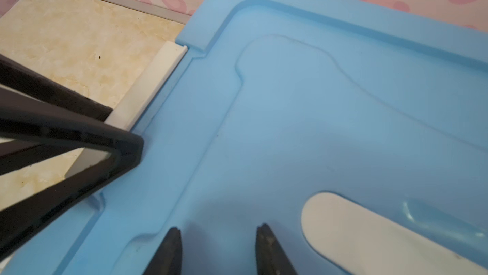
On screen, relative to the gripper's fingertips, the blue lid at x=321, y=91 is higher.
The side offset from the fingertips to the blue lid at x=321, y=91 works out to 0.057 m right.
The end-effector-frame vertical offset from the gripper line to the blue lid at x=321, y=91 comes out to 0.040 m up.
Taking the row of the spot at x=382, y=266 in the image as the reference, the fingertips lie above it.
